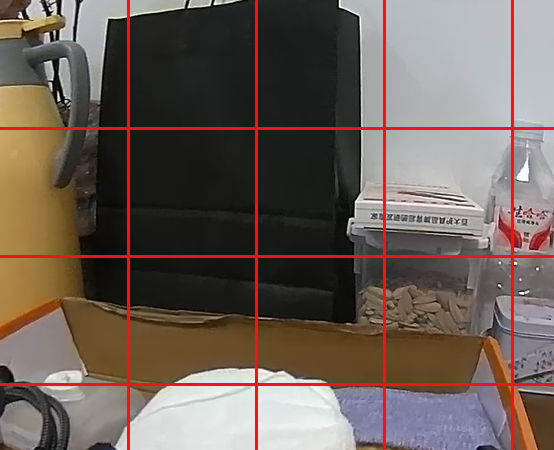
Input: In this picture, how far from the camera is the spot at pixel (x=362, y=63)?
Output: Around 21.0 in.
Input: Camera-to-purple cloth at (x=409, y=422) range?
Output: Around 9.0 in.
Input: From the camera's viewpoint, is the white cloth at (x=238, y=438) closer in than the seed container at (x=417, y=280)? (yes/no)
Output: Yes.
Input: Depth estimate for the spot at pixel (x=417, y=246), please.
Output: Around 15.7 in.
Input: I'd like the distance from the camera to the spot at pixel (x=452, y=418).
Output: Around 9.4 in.
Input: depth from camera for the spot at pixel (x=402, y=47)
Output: Around 20.4 in.
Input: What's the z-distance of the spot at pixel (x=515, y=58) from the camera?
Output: Around 19.0 in.
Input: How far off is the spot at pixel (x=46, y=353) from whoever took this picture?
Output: Around 14.3 in.
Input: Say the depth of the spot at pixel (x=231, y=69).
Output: Around 18.4 in.
